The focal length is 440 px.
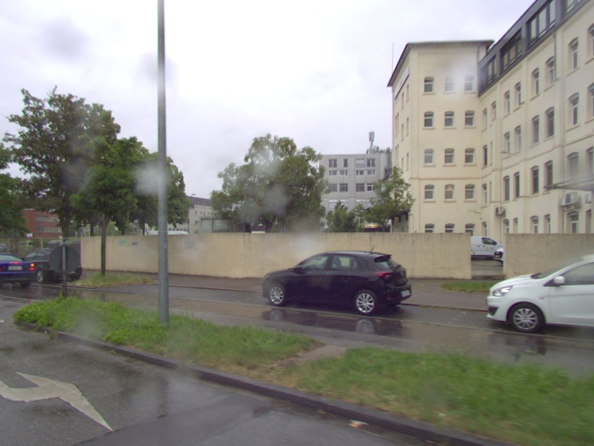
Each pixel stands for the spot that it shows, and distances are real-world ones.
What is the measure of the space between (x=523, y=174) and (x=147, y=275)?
30.2m

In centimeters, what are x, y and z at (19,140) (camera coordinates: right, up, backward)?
(-1941, 557, -2992)

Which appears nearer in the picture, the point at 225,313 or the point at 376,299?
the point at 376,299

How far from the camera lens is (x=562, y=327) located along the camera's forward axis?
8686 mm

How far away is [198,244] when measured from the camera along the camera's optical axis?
779 inches

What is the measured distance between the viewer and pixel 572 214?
30.4m

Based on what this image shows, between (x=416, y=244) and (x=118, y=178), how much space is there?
12612mm

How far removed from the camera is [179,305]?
20.4 meters

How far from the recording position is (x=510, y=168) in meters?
39.4

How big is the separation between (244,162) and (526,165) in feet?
80.7

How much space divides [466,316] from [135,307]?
17.5 meters

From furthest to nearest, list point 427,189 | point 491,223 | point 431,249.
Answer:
1. point 427,189
2. point 491,223
3. point 431,249

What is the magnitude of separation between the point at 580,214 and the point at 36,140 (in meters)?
36.9

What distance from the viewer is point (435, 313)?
10307 millimetres

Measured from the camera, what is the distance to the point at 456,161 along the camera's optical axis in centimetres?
4635

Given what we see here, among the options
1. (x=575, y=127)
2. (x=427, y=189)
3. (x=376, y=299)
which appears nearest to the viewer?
(x=376, y=299)

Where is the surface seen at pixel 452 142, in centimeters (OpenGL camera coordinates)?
(1582, 793, -4643)

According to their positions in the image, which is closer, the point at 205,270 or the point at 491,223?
the point at 205,270

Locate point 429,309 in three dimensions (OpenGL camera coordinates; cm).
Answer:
(321, -206, -1086)

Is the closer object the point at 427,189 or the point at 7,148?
the point at 7,148

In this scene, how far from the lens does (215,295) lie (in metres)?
13.7

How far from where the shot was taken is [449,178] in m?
46.2

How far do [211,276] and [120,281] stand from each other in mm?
3889
